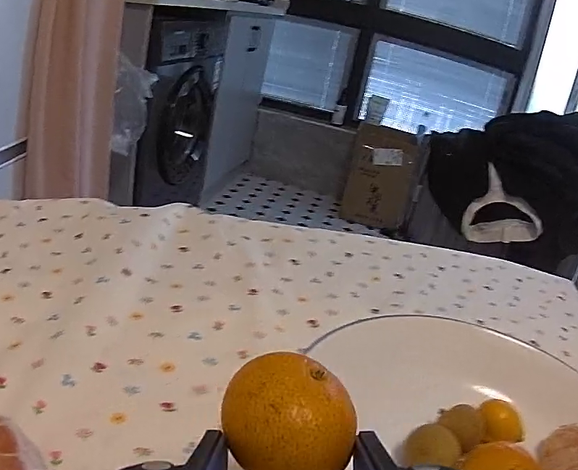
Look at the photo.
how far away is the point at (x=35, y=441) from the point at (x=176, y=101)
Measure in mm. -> A string stretched from the point at (x=176, y=101) to the point at (x=35, y=441) would measure 1579 millimetres.
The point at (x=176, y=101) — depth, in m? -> The depth of the point at (x=176, y=101) is 1.679 metres.
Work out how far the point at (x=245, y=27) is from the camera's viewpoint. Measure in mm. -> The range from the camera to the point at (x=245, y=27) is 2179 millimetres.
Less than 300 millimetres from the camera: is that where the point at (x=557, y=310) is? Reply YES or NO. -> NO
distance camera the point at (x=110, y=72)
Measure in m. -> The camera is separated from the point at (x=110, y=72) by 1.154 metres.
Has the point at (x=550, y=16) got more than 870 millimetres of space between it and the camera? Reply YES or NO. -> YES
